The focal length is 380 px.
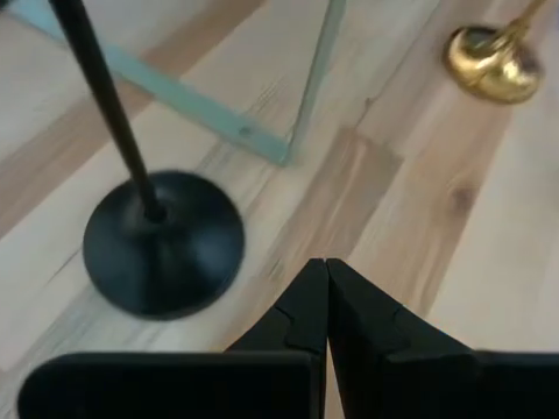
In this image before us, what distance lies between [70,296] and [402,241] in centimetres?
15.6

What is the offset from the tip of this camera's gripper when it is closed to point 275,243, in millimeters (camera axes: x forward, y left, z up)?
(74, 16, 4)

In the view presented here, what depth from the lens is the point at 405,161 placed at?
0.212m

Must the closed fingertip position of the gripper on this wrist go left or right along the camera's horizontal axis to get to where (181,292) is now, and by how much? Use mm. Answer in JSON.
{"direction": "left", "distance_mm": 56}

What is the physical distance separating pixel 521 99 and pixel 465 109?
0.140 feet

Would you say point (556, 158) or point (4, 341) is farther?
point (556, 158)

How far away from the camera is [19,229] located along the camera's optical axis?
0.173 metres

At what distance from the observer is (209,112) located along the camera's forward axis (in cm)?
21.2

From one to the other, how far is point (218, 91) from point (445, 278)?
0.160m

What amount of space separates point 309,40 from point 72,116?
14.9 centimetres

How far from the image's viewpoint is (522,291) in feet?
0.609

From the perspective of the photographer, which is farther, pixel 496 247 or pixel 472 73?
pixel 472 73

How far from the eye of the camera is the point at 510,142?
22.8 cm

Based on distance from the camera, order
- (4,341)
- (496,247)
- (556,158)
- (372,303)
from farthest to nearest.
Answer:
(556,158)
(496,247)
(4,341)
(372,303)

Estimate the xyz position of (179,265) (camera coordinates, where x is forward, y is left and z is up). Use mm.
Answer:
(164, 43, -24)

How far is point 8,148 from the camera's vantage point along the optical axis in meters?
0.189

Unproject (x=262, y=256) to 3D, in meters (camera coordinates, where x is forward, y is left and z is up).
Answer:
(0.179, 0.008, -0.022)

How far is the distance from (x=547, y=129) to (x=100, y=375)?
0.284 m

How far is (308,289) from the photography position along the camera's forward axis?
0.084 m

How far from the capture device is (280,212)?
0.624 feet

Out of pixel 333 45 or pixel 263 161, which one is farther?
pixel 333 45

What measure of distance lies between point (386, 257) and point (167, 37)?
0.602ft

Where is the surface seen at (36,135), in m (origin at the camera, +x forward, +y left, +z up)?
(0.194, 0.123, 0.037)

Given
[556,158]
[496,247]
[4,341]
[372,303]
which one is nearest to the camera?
[372,303]

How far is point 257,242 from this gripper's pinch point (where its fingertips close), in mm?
77

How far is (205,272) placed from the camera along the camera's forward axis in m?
0.166

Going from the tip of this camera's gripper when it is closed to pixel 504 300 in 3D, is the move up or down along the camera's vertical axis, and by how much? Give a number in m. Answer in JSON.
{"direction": "down", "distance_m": 0.025}
